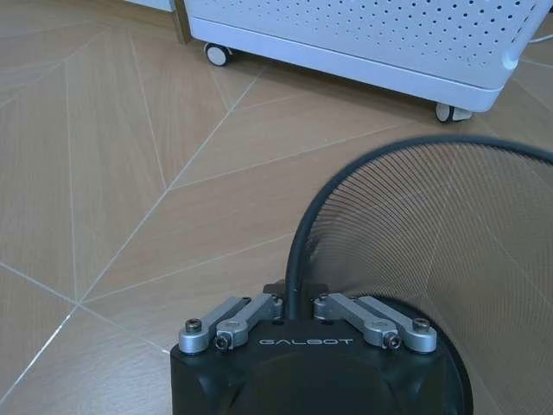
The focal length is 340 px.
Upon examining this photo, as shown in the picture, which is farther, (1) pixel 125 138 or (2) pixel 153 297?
(1) pixel 125 138

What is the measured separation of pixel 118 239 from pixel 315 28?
444 millimetres

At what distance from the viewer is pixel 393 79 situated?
552 mm

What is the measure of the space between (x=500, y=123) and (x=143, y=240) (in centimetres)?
64.5

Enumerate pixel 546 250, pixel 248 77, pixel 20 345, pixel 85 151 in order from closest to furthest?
1. pixel 20 345
2. pixel 546 250
3. pixel 85 151
4. pixel 248 77

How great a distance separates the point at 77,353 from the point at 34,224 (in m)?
0.22

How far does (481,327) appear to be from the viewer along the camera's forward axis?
0.42 meters

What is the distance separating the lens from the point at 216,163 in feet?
1.84

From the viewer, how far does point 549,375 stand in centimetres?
38.8

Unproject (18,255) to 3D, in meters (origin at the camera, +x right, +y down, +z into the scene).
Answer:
(-0.359, 0.061, 0.468)

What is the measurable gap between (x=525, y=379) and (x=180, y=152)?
571 millimetres

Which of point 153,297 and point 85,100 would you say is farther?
point 85,100

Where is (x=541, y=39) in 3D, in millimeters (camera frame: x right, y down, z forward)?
(586, -382, 742)

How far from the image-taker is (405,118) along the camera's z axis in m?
0.62

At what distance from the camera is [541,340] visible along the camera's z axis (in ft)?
1.34

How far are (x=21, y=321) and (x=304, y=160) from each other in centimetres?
45.1

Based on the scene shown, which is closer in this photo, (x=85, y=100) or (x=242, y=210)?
(x=242, y=210)

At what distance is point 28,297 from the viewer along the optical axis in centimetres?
43.5

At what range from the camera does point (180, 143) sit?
587mm

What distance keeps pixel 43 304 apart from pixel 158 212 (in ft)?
0.61

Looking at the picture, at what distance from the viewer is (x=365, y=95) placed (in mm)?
651

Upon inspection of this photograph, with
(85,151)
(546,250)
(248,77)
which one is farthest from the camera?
(248,77)

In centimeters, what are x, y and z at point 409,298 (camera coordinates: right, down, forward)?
(17.3, 11.3, 43.8)
